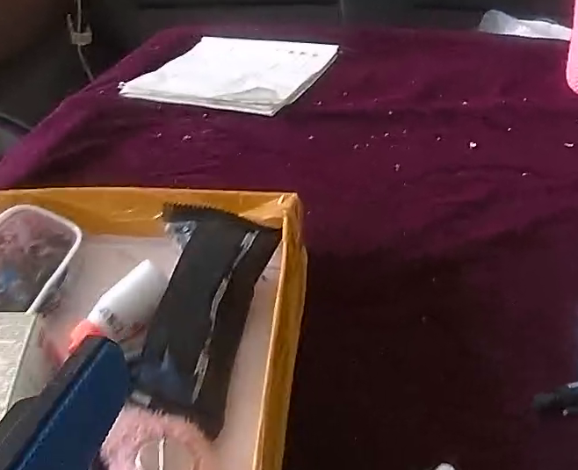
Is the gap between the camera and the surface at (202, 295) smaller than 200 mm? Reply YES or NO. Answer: NO
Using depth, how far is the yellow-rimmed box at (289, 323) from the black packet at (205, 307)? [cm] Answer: 4.1 cm
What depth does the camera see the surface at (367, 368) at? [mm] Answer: 268 mm
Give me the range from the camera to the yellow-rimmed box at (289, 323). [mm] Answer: 262 mm
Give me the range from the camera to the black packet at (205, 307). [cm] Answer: 26.0 cm
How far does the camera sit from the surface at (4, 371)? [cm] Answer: 22.1 cm
